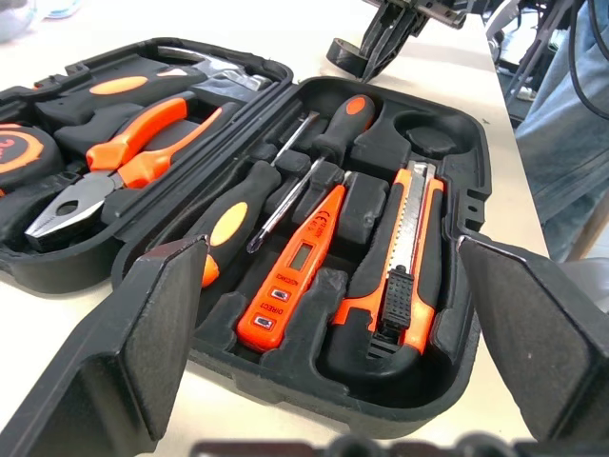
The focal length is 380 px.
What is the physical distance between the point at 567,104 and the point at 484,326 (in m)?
0.82

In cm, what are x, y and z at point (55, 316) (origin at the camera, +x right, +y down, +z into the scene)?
(-11.0, 3.8, 16.5)

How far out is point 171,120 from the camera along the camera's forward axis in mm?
248

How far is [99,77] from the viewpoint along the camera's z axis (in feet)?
0.91

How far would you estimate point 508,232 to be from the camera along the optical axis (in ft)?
0.75

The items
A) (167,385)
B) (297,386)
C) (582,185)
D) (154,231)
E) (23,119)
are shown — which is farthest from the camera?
(582,185)

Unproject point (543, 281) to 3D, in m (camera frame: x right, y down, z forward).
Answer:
(0.045, 0.010, 0.070)

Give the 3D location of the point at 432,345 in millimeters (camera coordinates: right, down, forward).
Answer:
(50, 45, 145)

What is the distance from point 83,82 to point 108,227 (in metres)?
0.16

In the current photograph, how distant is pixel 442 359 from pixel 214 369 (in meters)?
0.09

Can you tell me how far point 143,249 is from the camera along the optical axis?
162 mm

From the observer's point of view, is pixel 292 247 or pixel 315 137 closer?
pixel 292 247

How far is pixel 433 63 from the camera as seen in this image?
41.9cm

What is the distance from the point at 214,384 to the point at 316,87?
0.764ft

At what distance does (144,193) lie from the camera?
0.18m

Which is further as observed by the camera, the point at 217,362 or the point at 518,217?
the point at 518,217

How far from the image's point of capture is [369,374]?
137 millimetres

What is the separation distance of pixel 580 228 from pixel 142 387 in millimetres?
1162

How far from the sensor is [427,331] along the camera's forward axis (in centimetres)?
15.2

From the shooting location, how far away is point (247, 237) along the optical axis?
187mm

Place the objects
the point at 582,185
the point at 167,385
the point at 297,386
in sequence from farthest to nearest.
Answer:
1. the point at 582,185
2. the point at 297,386
3. the point at 167,385

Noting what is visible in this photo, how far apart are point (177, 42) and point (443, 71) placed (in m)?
0.27

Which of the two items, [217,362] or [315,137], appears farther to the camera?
[315,137]
